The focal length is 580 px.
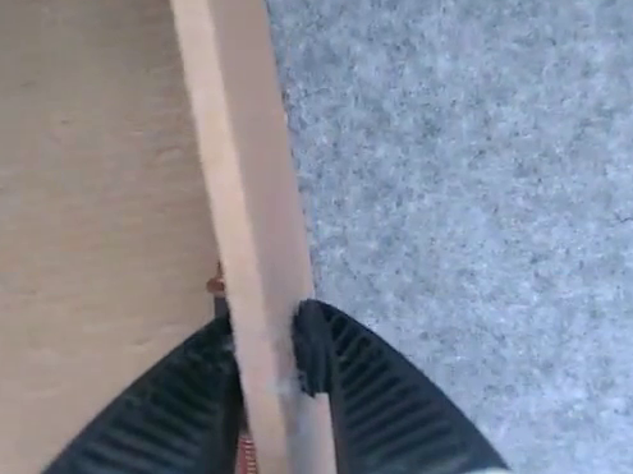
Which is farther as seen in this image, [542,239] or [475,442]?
[542,239]

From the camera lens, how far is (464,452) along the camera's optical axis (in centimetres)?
7.8

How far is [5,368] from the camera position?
0.527 ft

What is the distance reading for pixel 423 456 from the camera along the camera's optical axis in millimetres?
78

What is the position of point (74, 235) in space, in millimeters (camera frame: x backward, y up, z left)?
(-153, 0, 61)

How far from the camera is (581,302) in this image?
0.154 m

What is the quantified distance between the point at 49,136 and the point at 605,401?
0.163 meters

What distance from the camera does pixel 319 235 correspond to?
166mm

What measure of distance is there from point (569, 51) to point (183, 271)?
11.5 centimetres

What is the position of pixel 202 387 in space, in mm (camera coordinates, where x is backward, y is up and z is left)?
(-93, -23, 18)

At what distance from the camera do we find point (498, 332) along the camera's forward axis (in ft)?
0.524

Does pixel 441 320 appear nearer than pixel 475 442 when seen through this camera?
No

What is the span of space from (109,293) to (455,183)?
96 mm

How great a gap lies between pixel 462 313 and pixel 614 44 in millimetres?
82

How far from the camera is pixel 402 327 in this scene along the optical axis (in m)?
0.165

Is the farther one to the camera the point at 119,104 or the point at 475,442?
the point at 119,104

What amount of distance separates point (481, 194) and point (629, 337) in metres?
0.056

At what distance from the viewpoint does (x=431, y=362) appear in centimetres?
16.4

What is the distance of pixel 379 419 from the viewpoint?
0.085m

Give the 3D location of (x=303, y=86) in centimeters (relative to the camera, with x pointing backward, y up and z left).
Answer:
(-16.2, 4.3, 0.4)

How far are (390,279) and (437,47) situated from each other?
0.065 metres
